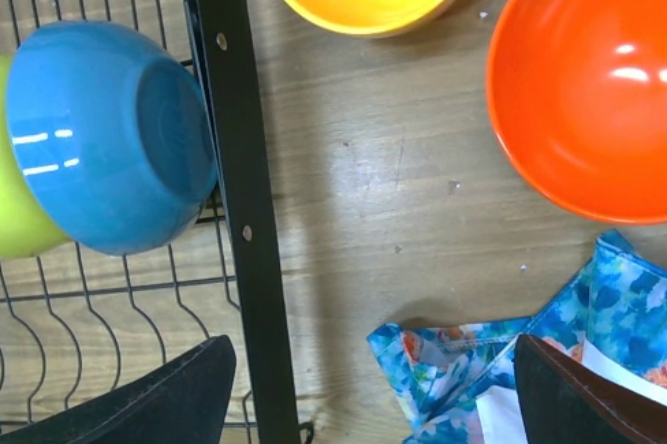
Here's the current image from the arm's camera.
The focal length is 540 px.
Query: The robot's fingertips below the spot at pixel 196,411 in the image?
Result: no
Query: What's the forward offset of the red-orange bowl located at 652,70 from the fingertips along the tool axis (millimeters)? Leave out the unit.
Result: 121
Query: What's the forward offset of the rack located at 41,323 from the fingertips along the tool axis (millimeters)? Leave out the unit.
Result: 147
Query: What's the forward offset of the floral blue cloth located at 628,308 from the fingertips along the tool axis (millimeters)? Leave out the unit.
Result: 64
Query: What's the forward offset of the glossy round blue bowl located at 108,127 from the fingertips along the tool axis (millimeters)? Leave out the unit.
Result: 115
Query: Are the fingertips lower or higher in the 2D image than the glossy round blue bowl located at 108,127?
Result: lower
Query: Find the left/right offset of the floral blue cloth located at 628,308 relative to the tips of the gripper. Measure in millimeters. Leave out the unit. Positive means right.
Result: 113
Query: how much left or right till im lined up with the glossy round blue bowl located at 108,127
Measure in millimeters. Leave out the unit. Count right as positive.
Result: -115
